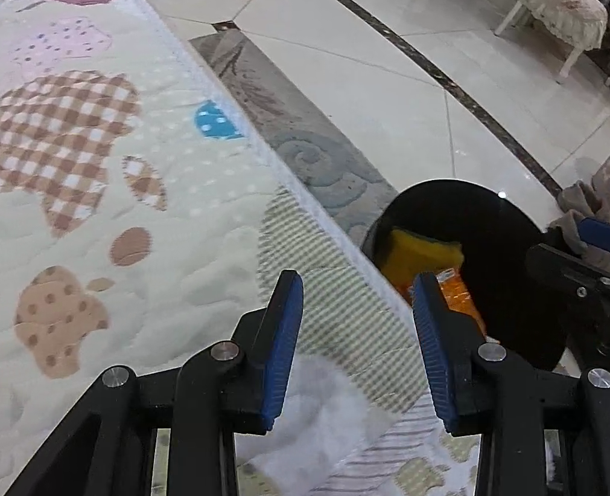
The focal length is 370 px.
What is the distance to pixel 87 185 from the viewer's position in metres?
0.166

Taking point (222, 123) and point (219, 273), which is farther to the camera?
point (222, 123)

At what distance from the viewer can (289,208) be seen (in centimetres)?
18.1

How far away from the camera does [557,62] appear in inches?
61.41

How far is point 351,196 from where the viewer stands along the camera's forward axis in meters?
0.828

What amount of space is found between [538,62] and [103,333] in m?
2.113

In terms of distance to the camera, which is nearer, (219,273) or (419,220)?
(219,273)

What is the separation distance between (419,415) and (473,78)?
4.712 feet

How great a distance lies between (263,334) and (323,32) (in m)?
1.341

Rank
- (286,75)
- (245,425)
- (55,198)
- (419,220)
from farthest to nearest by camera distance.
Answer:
(286,75) → (419,220) → (55,198) → (245,425)

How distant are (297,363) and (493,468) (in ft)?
0.332

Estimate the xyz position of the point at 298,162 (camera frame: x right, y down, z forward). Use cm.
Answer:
(-1.6, -19.6, 84.9)

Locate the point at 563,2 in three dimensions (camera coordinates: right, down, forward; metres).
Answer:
(1.174, -1.108, 1.124)

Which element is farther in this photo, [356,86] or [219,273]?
[356,86]

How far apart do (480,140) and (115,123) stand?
3.605 ft

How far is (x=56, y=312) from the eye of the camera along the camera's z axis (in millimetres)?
134

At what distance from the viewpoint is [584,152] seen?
3.773ft

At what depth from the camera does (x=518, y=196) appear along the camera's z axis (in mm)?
939

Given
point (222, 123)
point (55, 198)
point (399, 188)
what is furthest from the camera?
point (399, 188)

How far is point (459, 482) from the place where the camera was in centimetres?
12.6

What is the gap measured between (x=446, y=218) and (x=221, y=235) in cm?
26.2

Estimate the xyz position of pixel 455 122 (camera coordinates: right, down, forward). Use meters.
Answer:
(0.471, -0.390, 1.051)

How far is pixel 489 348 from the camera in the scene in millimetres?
77
